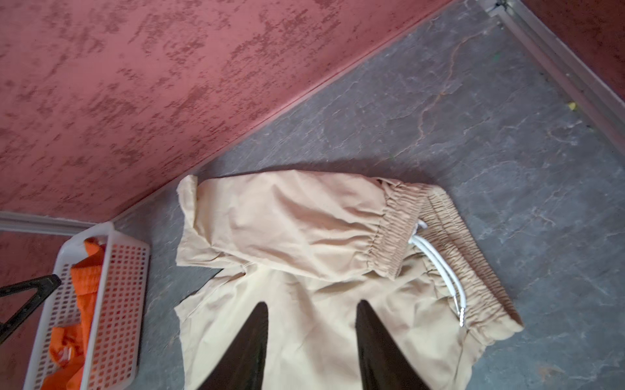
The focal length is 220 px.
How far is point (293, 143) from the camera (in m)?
0.431
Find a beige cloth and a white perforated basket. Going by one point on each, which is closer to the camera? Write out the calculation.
Beige cloth: pixel (307, 236), depth ≈ 32.7 cm
White perforated basket: pixel (116, 327), depth ≈ 44.2 cm
Comparison: 32.7 < 44.2
Closer: beige cloth
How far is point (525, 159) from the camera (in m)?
0.257
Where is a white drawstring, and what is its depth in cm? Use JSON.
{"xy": [417, 240], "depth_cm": 25.9}
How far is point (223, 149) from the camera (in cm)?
52.9
